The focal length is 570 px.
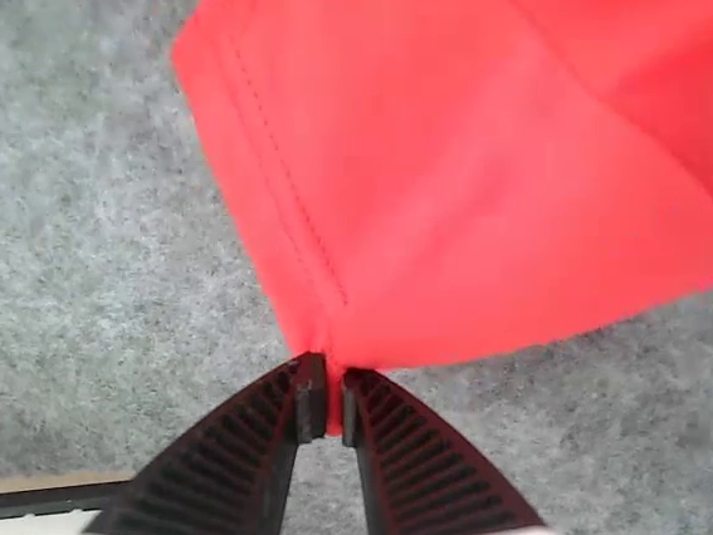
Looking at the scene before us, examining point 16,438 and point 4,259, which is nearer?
point 4,259

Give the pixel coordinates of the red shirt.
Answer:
(483,163)

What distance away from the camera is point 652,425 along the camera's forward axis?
0.182 meters

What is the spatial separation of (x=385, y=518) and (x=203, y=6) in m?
0.119

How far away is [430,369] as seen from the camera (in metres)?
0.173

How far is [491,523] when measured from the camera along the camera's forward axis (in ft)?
0.269

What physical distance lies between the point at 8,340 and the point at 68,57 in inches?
3.31

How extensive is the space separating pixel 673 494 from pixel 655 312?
0.238 ft

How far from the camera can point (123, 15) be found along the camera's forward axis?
137mm

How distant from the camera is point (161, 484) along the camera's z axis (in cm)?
8.8

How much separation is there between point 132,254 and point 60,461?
0.256ft

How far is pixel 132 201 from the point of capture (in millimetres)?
153

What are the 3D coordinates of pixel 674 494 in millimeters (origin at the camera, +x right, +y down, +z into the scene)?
(109, 78, 192)

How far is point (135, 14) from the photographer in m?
0.137

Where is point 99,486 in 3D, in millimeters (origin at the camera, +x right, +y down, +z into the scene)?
(-85, 72, 189)

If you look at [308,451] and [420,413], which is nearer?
[420,413]

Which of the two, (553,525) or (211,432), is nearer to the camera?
(211,432)

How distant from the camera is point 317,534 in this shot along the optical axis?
195 mm
